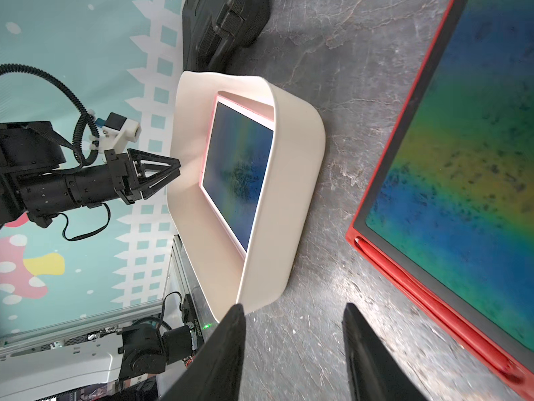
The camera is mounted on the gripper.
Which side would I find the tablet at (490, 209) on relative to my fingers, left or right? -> right
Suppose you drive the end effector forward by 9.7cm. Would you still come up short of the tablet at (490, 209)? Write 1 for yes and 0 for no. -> 0
